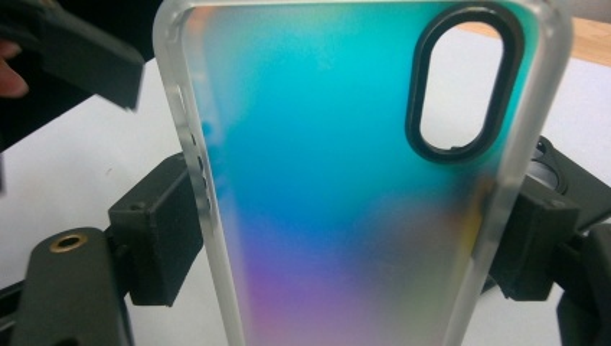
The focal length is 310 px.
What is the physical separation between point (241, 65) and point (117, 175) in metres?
0.305

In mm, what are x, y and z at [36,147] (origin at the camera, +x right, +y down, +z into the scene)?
(-312, -29, 362)

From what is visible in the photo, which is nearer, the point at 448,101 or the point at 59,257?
the point at 59,257

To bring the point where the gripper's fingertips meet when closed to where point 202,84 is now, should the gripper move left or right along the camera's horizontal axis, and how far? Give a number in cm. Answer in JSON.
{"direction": "left", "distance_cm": 3.0}

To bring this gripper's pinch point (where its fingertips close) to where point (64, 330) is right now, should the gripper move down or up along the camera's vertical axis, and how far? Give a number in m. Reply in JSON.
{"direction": "down", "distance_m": 0.017}

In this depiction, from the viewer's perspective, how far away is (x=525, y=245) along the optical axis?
0.234 feet

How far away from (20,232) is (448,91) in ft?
1.381

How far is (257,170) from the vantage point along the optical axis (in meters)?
0.073

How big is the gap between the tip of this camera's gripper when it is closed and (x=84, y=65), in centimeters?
10.9

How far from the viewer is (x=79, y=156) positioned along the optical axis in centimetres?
34.1

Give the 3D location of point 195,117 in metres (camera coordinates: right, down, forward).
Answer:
(-0.024, -0.012, 0.069)

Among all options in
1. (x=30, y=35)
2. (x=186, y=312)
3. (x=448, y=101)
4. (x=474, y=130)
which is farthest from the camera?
(x=448, y=101)

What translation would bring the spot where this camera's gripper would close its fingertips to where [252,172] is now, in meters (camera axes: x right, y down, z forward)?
(-0.021, -0.007, -0.039)

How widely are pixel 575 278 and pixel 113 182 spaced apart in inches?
13.63

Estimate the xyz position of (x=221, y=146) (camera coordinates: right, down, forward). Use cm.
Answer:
(-1.9, -0.6, 7.1)

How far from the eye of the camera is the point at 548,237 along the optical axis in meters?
0.071

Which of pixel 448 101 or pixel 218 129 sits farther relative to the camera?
pixel 448 101

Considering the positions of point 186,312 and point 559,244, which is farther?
point 186,312

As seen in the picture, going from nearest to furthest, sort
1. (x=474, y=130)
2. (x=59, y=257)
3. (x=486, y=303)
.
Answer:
(x=59, y=257)
(x=486, y=303)
(x=474, y=130)

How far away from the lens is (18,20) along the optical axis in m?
0.119

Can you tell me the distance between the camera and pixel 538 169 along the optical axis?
0.221m

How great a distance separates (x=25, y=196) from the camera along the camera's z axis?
0.320m

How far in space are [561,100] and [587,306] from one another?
0.262 m

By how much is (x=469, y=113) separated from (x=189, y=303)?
0.269 m

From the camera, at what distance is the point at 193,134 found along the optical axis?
7.1cm

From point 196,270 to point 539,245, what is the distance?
8.61 inches

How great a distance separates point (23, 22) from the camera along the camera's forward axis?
0.119 meters
